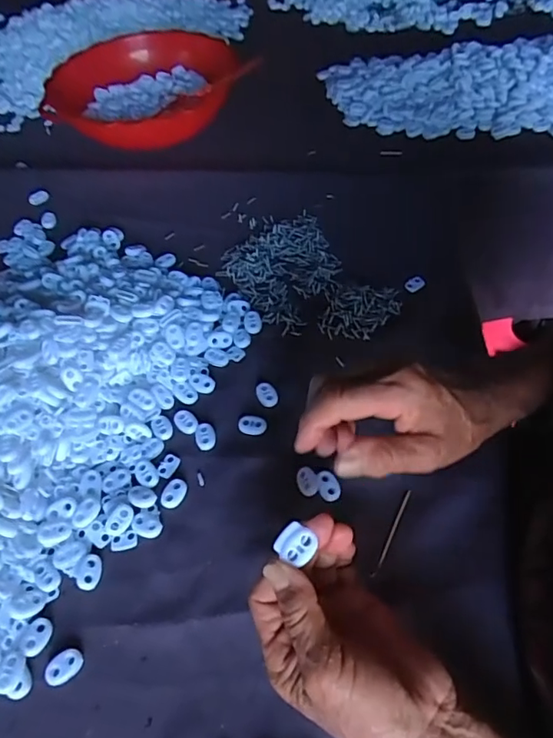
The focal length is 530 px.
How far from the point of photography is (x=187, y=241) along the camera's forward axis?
0.545 meters

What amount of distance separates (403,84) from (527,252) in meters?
0.282

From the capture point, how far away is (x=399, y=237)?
2.335ft

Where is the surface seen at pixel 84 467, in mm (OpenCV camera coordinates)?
(-145, 74, 395)

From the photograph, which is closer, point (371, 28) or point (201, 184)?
point (201, 184)

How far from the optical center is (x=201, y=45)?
69.6cm

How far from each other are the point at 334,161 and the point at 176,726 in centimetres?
58.4

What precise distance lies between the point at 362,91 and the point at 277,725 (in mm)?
716

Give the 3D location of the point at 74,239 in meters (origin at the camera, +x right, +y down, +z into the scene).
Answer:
(-0.211, -0.135, 0.548)

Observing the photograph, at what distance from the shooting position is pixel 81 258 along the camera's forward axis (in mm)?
514

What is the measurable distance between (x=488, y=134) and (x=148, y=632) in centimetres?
65.8

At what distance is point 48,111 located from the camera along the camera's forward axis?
0.636 metres

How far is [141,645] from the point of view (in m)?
0.330

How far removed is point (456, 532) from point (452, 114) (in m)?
0.542

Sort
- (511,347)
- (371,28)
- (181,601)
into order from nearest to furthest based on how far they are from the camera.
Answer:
1. (181,601)
2. (371,28)
3. (511,347)

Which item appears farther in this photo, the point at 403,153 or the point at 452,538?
the point at 403,153

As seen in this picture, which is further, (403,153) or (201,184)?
(403,153)

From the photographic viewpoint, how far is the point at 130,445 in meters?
0.408

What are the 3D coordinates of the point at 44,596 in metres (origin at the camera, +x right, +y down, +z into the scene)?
(-0.153, 0.149, 0.345)

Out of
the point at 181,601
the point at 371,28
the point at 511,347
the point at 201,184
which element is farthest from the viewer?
the point at 511,347

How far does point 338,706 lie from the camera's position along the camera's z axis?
9.26 inches

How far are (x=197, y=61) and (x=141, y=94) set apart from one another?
8.8cm

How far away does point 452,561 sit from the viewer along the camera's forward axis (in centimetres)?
34.5
